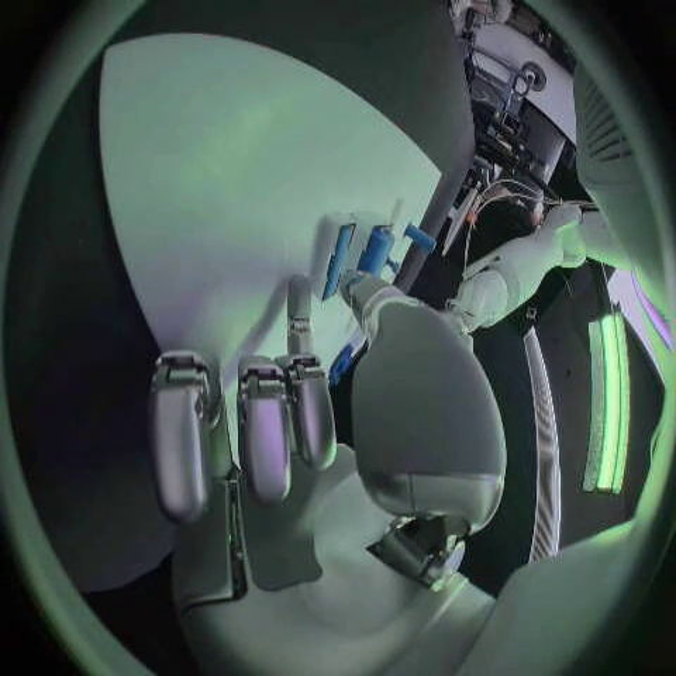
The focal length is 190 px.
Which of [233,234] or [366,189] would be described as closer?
[233,234]

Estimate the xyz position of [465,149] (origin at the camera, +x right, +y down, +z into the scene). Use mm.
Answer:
(318, -362, 308)

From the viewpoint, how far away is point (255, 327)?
12.7cm

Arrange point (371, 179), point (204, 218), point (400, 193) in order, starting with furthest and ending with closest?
point (400, 193) → point (371, 179) → point (204, 218)

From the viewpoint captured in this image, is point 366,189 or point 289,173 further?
point 366,189

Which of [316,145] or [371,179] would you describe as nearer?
[316,145]

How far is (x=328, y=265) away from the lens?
0.14 metres

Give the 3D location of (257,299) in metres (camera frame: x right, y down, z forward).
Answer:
(-0.049, -0.019, 0.114)

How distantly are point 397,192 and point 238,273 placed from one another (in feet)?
0.58

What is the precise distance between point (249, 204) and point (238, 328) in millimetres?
63

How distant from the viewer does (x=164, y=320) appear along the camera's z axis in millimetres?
68

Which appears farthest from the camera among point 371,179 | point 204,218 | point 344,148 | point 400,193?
point 400,193

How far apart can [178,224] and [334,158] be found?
90mm

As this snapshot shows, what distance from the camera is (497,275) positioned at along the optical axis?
12.55 inches

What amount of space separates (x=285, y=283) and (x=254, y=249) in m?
0.04

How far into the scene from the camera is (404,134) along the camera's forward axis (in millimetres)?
128

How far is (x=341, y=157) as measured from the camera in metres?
0.10

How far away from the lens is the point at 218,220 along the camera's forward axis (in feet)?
0.22

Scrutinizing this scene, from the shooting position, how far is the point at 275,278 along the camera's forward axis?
118 mm

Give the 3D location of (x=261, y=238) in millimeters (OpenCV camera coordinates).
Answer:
(-39, -42, 93)

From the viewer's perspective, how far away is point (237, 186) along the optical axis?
6.6 cm

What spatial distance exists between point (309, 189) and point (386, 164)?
0.289 feet

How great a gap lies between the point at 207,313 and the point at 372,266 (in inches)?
5.21
